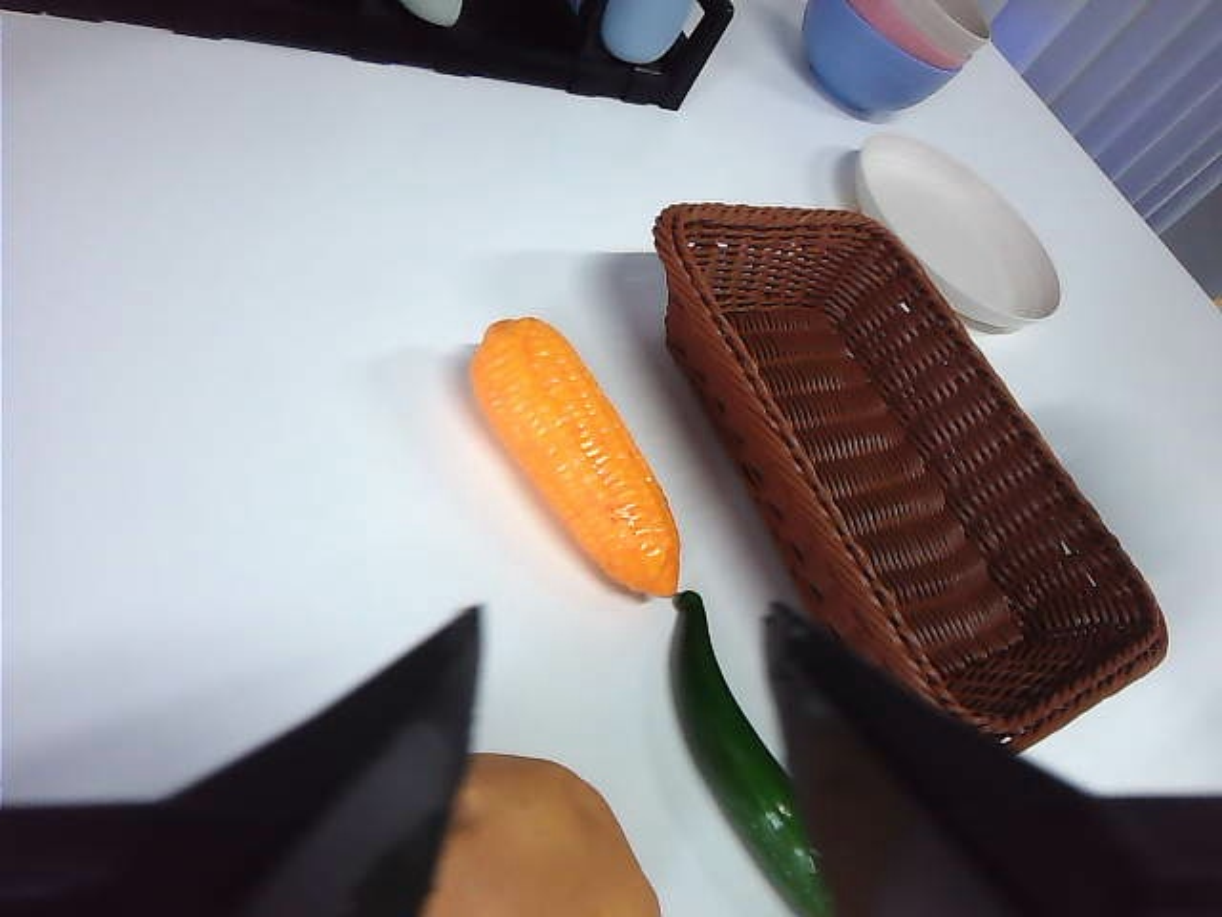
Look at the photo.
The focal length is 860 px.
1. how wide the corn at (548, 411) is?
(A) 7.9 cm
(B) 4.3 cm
(B)
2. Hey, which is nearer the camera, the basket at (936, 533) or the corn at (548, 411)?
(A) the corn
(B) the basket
(A)
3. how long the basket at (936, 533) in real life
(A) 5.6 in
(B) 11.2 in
(B)
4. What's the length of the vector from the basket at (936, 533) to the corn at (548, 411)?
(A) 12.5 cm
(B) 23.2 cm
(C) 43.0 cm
(B)
